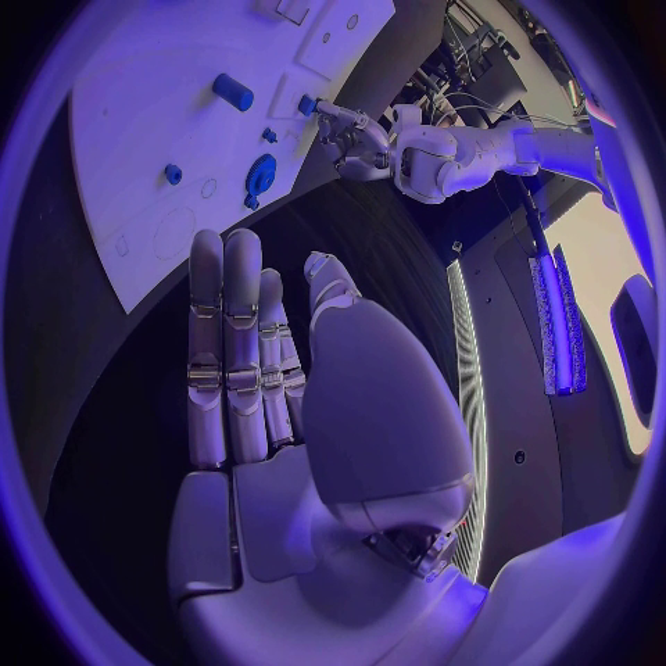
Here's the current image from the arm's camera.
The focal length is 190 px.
Prompt: Is point (437, 328) further away from the camera than point (229, 197)? Return a boolean.
Response: true

Prompt: Between point (437, 217) and point (337, 192), which is at greater depth?
Response: point (437, 217)

Prompt: Distance to point (448, 293) exceeds distance to point (380, 217) by how much? Give it in cm. Leave out the unit.
Response: 65

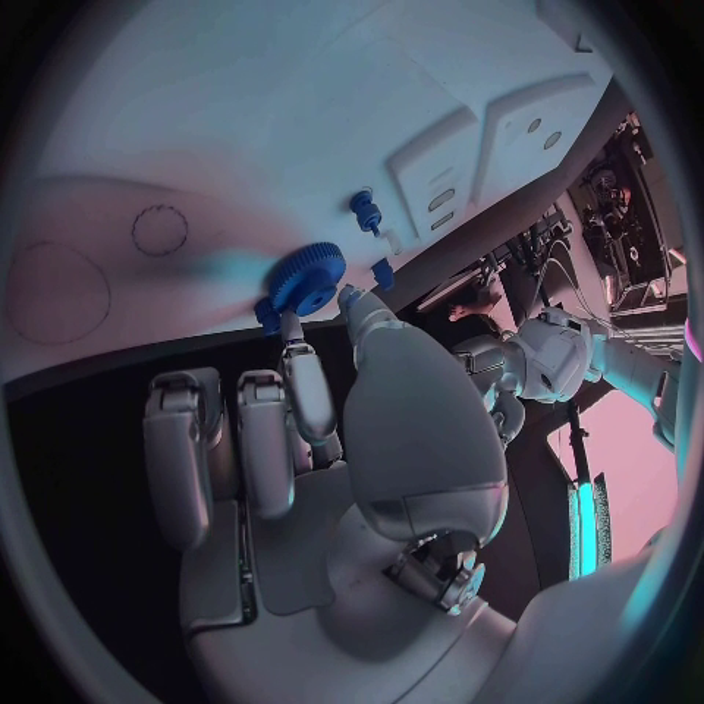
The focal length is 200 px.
Prompt: Between point (283, 258) and point (226, 176), which is at greater depth?
Response: point (283, 258)

Prompt: Distance to point (456, 225) exceeds distance to point (173, 341) by how much? Give it in cm. Leave out the unit.
Response: 7

